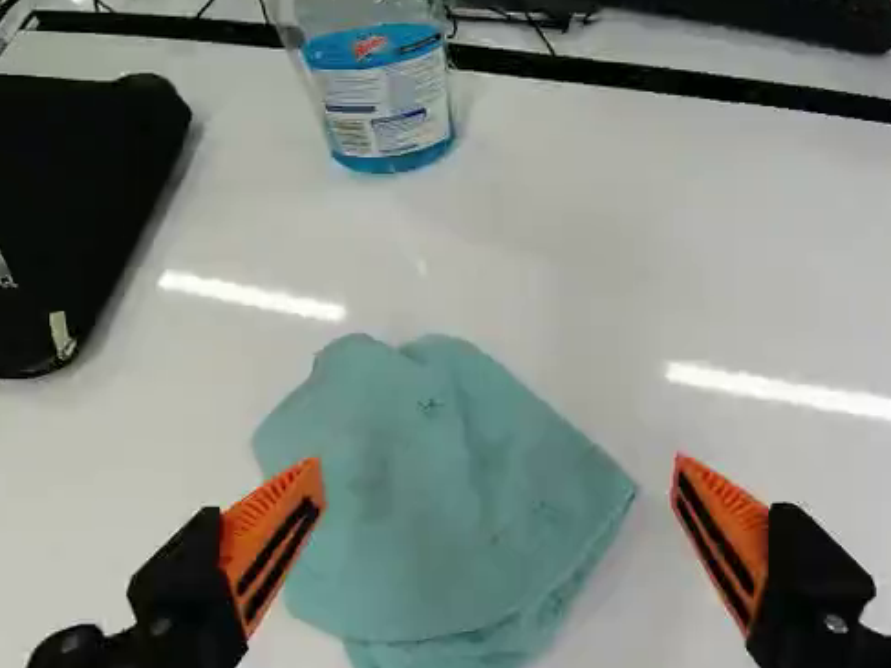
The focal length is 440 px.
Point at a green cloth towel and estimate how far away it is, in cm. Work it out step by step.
Location: (472, 509)
Edge pixels: (285, 399), (555, 626)
Apparent size = √((555 − 285)² + (626 − 399)²) = 353 px
Real size ≈ 22.1 cm
Distance = focal length × real size ÷ apparent size = 440 × 22.1 ÷ 353 = 27.5 cm
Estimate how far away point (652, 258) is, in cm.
35.3
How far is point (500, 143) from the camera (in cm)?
39.2
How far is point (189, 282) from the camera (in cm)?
33.8
